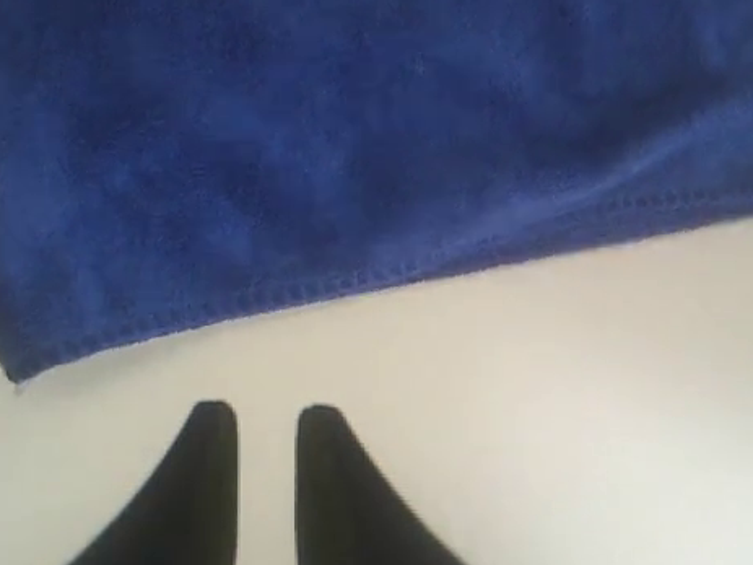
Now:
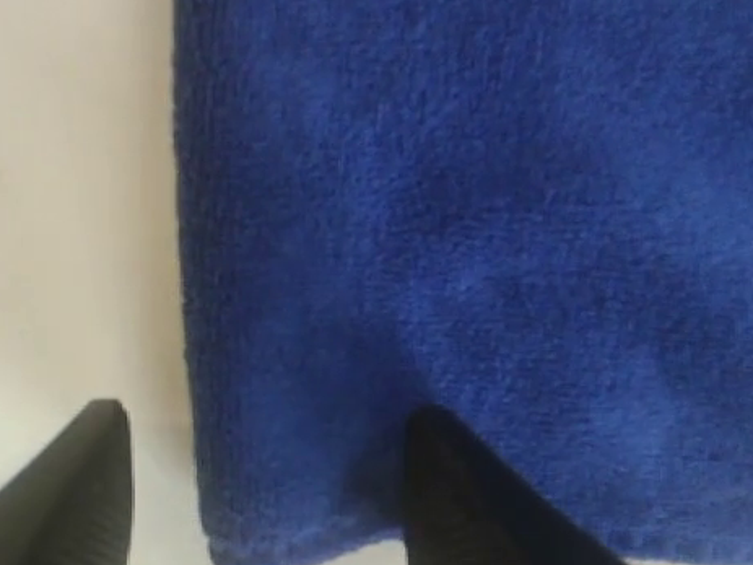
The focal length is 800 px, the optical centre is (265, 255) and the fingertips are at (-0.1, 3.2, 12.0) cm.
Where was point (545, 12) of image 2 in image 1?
[115, 17]
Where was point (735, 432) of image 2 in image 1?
[280, 227]
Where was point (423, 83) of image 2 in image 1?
[59, 68]
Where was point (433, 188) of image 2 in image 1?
[84, 126]
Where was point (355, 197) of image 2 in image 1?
[39, 139]
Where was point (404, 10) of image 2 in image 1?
[35, 28]
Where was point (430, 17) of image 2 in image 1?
[51, 30]
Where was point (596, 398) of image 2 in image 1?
[205, 226]
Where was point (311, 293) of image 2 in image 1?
[26, 201]
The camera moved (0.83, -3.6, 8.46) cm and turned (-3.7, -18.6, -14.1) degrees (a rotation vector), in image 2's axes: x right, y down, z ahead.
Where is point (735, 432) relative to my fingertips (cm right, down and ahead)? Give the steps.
In image 1: (280, 227)
Lens distortion: small
With the camera's turn undone = (280, 227) rotated by (3.7, 18.6, 14.1) degrees = (563, 210)
Parallax in y = 210 − 432 = -222 px
Pixels from centre = 210 − 255 = -45 px
Depth = (focal length × move down − pixels from centre × move ahead) / parallax = (800 × (-3.6) − (-45) × 8.46) / (-222) = (-2880 − (-380.7)) / (-222) = -2499.3 / (-222) = 11.3 cm
Right of the camera = (x − centre x) × depth / focal length = (735 − 265) × 11.3 / 800 = 6.6 cm
Down from the camera = (y − centre y) × depth / focal length = (432 − 255) × 11.3 / 800 = 2.5 cm
From the fingertips = (right, down, depth) − fingertips = (6.6, 2.5, 11.3) − (-0.1, 3.2, 12.0) = (6.7, -0.7, -0.7) cm
Between the fingers? no
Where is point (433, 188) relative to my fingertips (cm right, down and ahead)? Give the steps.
In image 1: (84, 126)
Lens distortion: small
With the camera's turn undone = (84, 126) rotated by (3.7, 18.6, 14.1) degrees = (387, 66)
Parallax in y = 66 − 188 = -122 px
Pixels from centre = 66 − 255 = -189 px
Depth = (focal length × move down − pixels from centre × move ahead) / parallax = (800 × (-3.6) − (-189) × 8.46) / (-122) = (-2880 − (-1598.94)) / (-122) = -1281.06 / (-122) = 10.5 cm
Right of the camera = (x − centre x) × depth / focal length = (433 − 265) × 10.5 / 800 = 2.2 cm
Down from the camera = (y − centre y) × depth / focal length = (188 − 255) × 10.5 / 800 = -0.9 cm
From the fingertips = (right, down, depth) − fingertips = (2.2, -0.9, 10.5) − (-0.1, 3.2, 12.0) = (2.3, -4.1, -1.5) cm
Between the fingers? no
